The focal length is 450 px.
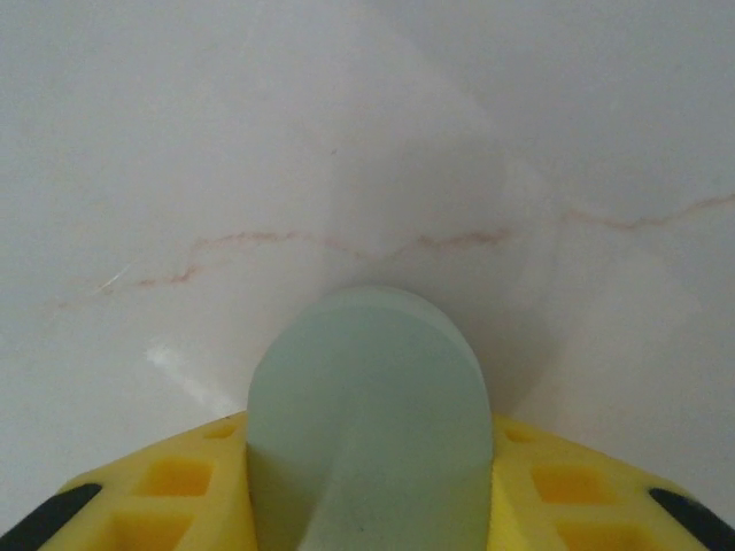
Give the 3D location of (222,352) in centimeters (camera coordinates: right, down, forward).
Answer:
(-3.1, 1.7, 9.8)

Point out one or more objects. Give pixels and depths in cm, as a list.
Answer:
- mint case (368, 426): 7.4 cm

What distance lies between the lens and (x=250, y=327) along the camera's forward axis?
0.096 metres

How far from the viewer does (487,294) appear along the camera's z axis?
0.088 meters

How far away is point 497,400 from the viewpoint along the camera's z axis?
92 millimetres

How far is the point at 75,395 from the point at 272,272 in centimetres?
5.8

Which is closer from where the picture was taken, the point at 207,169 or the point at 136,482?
the point at 136,482

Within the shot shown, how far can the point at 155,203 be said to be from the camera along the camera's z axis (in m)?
0.094

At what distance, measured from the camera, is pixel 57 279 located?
100mm

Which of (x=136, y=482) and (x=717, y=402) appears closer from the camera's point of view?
(x=136, y=482)

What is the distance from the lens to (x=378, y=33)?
0.083m

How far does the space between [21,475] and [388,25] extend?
0.135 meters

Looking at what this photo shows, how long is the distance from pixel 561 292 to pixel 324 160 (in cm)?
5.3

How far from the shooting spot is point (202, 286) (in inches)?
3.77

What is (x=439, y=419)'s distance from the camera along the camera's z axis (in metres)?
0.074

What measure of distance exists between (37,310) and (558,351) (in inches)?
4.51

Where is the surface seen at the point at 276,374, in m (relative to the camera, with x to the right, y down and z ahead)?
(-0.015, 0.017, 0.077)

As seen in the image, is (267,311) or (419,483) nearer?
(419,483)
